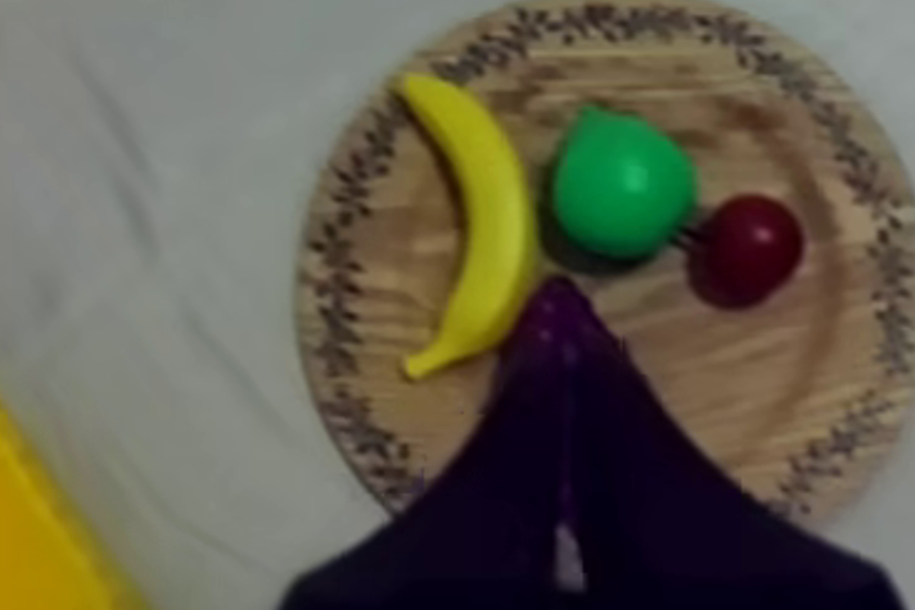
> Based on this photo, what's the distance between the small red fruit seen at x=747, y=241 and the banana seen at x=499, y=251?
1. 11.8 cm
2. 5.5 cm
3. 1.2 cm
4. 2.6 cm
1
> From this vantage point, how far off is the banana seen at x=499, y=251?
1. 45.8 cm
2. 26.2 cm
1
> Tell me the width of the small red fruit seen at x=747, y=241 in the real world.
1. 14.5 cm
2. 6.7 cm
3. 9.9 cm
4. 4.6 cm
4
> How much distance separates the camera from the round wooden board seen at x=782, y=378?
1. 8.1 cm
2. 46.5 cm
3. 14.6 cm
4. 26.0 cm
2
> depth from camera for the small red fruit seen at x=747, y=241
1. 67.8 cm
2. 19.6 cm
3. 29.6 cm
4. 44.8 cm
4
